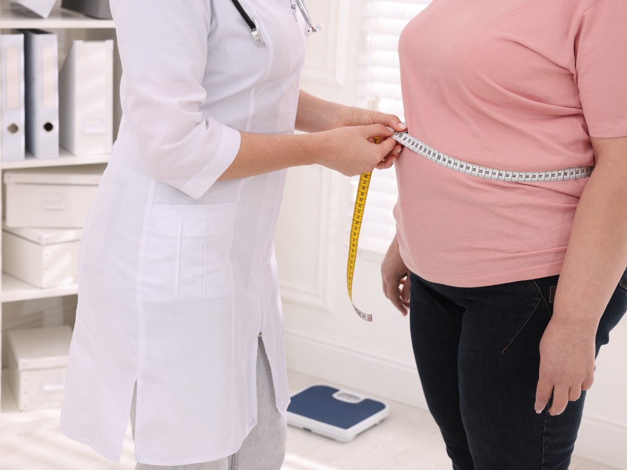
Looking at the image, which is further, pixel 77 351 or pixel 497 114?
pixel 77 351

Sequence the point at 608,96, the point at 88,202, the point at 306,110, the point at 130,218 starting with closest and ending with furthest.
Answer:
the point at 608,96, the point at 130,218, the point at 306,110, the point at 88,202

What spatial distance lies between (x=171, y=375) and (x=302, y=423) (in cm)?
140

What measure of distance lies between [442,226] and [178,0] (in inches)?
21.7

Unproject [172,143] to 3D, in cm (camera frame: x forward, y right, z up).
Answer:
(114, -21, 14)

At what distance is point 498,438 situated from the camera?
1222 millimetres

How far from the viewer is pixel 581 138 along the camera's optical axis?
1.15m

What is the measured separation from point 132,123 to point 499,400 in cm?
73

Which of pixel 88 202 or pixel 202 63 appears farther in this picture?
pixel 88 202

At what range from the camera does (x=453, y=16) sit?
4.03 feet

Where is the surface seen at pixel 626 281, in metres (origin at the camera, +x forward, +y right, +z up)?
(1.22, 0.51, -0.08)

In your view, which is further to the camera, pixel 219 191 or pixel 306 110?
pixel 306 110

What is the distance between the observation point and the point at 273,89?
128 centimetres

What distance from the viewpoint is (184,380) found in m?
1.27

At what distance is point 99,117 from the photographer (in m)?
2.50

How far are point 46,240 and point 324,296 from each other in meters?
1.07

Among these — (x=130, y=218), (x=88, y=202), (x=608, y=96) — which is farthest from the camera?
(x=88, y=202)

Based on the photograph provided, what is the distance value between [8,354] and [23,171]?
74 cm

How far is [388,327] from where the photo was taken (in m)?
2.83

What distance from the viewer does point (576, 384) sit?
114 cm

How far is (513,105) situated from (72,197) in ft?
5.83

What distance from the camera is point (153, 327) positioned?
1.25m

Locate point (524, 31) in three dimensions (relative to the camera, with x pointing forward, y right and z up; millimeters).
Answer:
(1121, 317, 305)
